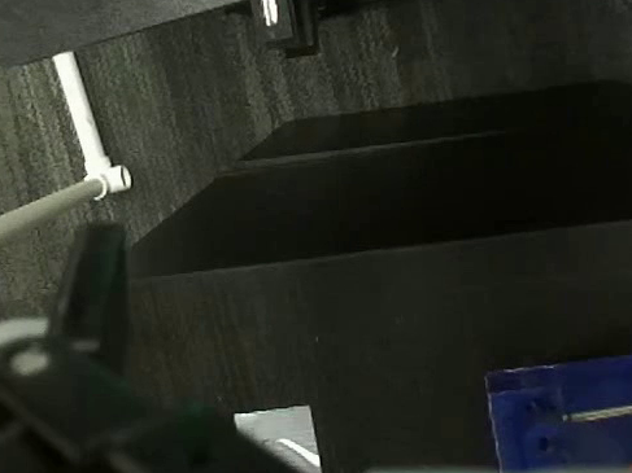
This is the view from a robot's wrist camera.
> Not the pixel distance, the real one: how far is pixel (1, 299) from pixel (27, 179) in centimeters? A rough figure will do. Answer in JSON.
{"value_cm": 23}
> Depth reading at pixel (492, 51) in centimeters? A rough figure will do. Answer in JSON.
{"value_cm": 154}
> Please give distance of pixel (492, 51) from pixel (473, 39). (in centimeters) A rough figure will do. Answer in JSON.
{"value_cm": 4}
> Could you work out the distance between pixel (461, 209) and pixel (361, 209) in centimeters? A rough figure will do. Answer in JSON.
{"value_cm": 9}
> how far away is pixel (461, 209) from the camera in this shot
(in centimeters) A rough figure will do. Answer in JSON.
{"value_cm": 69}
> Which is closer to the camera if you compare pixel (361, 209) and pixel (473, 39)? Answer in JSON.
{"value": "pixel (361, 209)"}
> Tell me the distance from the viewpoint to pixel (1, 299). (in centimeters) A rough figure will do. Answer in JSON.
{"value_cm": 170}
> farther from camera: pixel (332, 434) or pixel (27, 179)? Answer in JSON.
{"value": "pixel (27, 179)"}
